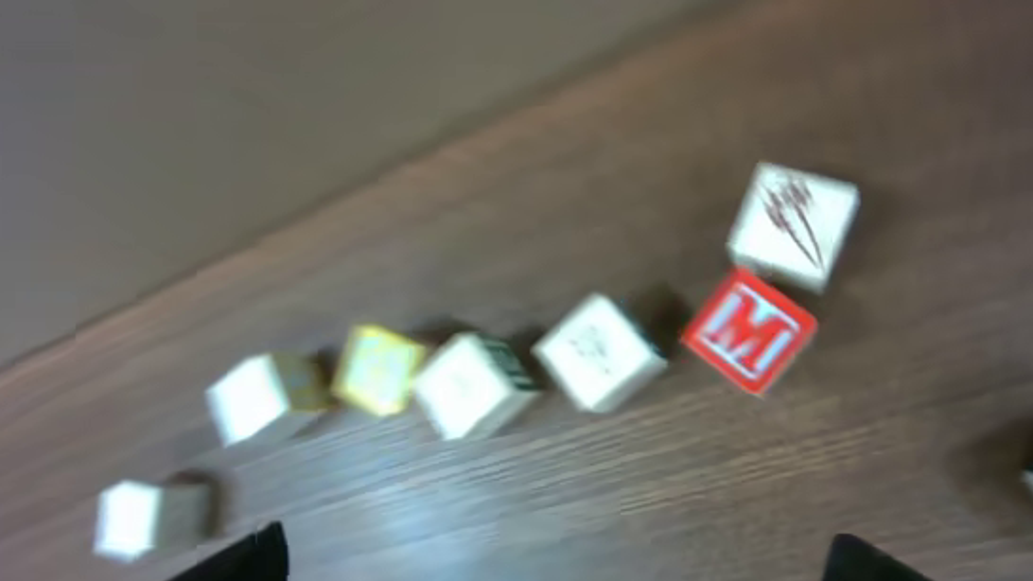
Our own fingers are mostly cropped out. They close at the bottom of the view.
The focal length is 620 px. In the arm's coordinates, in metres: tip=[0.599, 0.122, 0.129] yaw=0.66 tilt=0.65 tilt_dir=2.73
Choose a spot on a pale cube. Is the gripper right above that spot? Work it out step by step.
Pale cube: at (154, 517)
Spot straight below the gripper: (683, 481)
Gap right in the picture ≈ -0.232 m
Gap up in the picture ≈ -0.024 m
Picture right, in the arm's axes = (cos(yaw), sin(yaw)) = (cos(0.66), sin(0.66)) = (0.790, 0.613)
Picture up, in the arm's axes = (-sin(yaw), cos(yaw)) = (-0.613, 0.790)
Move = gap right × picture right + gap up × picture up = -0.232 × (0.790, 0.613) + (-0.024) × (-0.613, 0.790) = (-0.169, -0.161) m
New position = tip + move = (0.599, 0.122) + (-0.169, -0.161) = (0.430, -0.039) m
Length of the move = √((-0.169)² + (-0.161)²) = 0.233 m
Lined up (within 0.02 m)? 0.233 ≥ 0.02, so no
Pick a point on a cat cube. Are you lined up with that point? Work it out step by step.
Cat cube: at (473, 387)
Spot straight below the gripper: (683, 481)
Gap right in the picture ≈ -0.069 m
Gap up in the picture ≈ 0.033 m
Picture right, in the arm's axes = (cos(yaw), sin(yaw)) = (cos(0.66), sin(0.66)) = (0.790, 0.613)
Picture up, in the arm's axes = (-sin(yaw), cos(yaw)) = (-0.613, 0.790)
Move = gap right × picture right + gap up × picture up = -0.069 × (0.790, 0.613) + 0.033 × (-0.613, 0.790) = (-0.075, -0.016) m
New position = tip + move = (0.599, 0.122) + (-0.075, -0.016) = (0.524, 0.106) m
Length of the move = √((-0.075)² + (-0.016)²) = 0.077 m
Lined up (within 0.02 m)? 0.077 ≥ 0.02, so no
